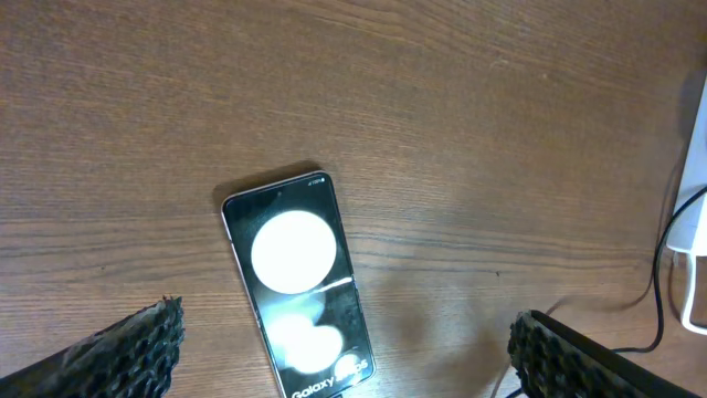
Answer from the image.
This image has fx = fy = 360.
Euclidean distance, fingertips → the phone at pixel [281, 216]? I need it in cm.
Close to 14.4 centimeters.

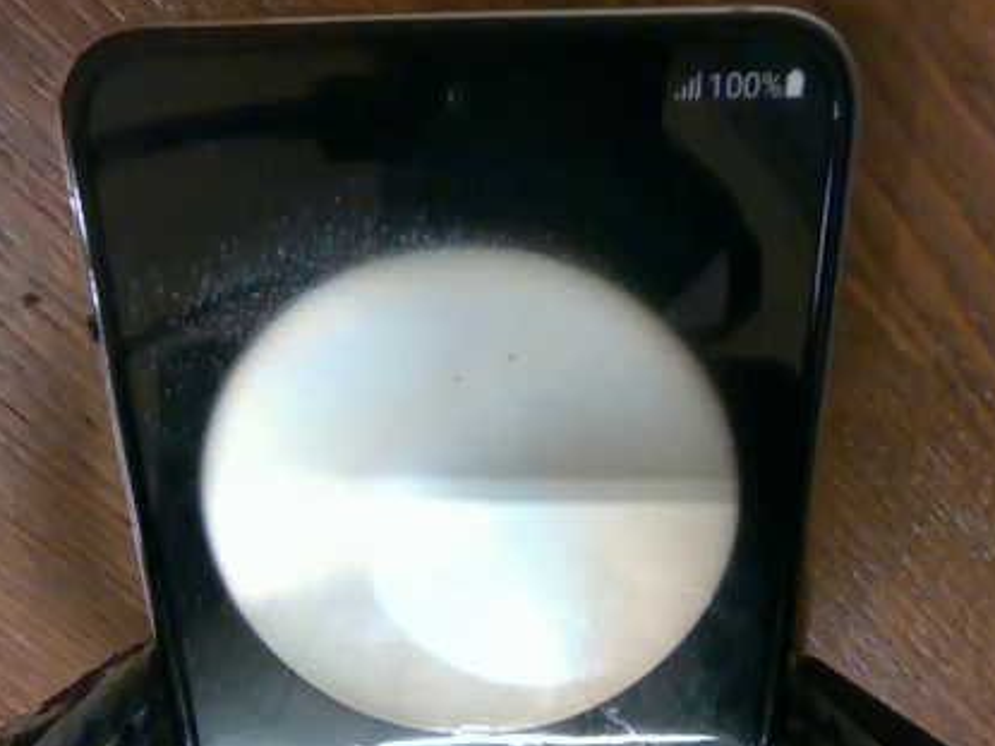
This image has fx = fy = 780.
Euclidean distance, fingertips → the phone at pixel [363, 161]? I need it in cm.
Close to 6.3 centimeters.

